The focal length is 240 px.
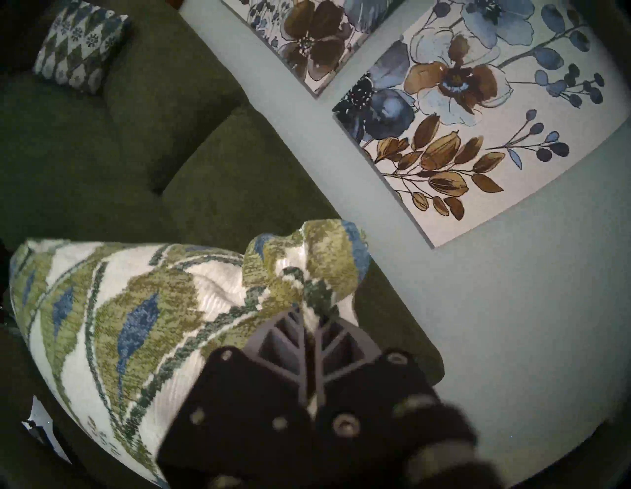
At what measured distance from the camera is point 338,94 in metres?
0.823

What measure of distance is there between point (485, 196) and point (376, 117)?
42.3 centimetres

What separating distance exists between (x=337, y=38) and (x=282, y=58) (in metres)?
0.248

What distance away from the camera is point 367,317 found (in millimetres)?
626

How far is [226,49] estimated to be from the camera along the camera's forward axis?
3.233ft

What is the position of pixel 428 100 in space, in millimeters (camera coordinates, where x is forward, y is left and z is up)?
(661, -352, 426)

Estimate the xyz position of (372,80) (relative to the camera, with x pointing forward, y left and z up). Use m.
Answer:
(0.725, -0.200, 0.525)

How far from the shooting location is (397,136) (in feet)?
2.453

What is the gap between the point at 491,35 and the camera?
493mm

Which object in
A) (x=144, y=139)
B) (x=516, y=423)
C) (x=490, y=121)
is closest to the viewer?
(x=490, y=121)

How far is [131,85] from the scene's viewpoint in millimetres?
711

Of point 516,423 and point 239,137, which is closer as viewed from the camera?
point 239,137

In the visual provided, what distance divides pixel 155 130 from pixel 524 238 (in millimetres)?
1222

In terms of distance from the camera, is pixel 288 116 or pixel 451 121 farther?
pixel 288 116

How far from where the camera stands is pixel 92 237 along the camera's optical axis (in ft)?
1.905

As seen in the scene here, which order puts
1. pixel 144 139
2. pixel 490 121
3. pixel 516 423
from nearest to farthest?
pixel 490 121
pixel 144 139
pixel 516 423

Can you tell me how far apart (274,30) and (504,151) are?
0.935 meters

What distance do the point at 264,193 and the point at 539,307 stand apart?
0.969 meters

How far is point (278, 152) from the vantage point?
0.680m

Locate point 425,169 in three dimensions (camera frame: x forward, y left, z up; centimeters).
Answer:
(73.6, -36.2, 23.4)

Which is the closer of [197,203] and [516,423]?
[197,203]

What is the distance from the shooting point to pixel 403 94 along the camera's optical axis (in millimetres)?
692

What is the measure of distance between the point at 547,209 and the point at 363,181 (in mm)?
597
